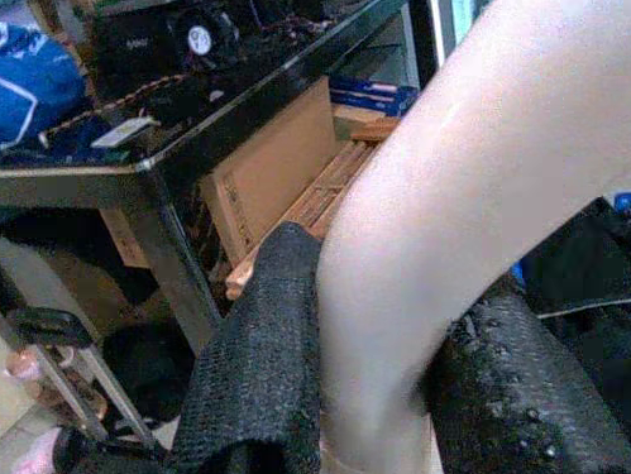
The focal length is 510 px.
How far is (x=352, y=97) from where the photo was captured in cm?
118.6

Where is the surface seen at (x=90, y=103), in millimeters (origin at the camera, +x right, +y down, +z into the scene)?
(-412, -246, 921)

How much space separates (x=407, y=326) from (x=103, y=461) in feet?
3.696

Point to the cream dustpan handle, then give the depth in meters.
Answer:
[483, 154], 0.059 meters

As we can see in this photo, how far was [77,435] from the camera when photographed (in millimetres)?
1056

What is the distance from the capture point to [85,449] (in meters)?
1.055

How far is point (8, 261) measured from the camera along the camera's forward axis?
1.151 metres

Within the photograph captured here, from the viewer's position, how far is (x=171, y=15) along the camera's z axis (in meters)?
0.901

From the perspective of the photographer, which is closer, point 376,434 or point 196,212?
point 376,434

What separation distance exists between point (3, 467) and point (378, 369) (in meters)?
1.364

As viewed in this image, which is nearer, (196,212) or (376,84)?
(196,212)

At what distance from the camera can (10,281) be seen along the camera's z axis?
1114 millimetres

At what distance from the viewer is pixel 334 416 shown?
83mm

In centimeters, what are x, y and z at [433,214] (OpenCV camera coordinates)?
(1.5, -0.3, 6.2)

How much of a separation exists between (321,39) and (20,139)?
0.545 meters

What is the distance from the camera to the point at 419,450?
0.284 feet

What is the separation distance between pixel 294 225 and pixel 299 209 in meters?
0.798

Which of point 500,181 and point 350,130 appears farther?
point 350,130
